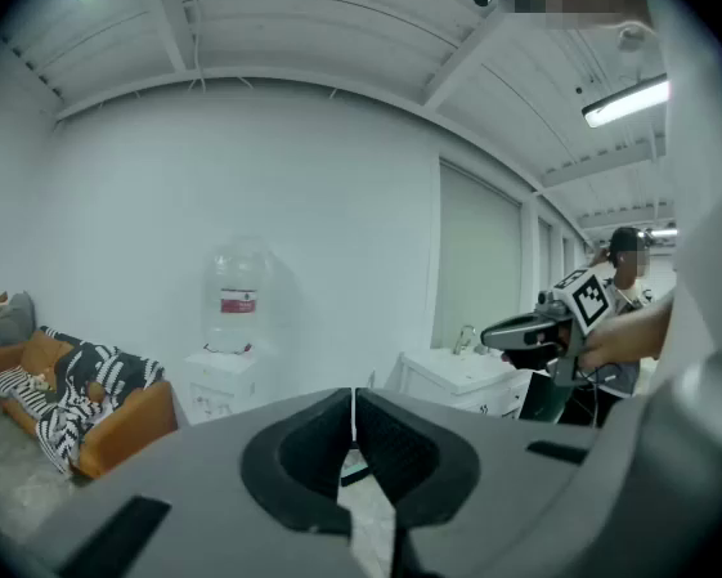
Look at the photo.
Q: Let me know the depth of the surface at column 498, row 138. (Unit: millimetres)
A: 1307 millimetres
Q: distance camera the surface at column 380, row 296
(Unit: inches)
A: 49.6 inches
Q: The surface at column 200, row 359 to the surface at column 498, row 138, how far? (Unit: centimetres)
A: 265.6 centimetres
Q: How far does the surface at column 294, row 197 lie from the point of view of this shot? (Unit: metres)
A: 1.084 metres
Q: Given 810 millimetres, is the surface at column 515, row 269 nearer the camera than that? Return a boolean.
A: false
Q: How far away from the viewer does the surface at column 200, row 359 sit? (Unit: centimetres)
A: 65.4 centimetres
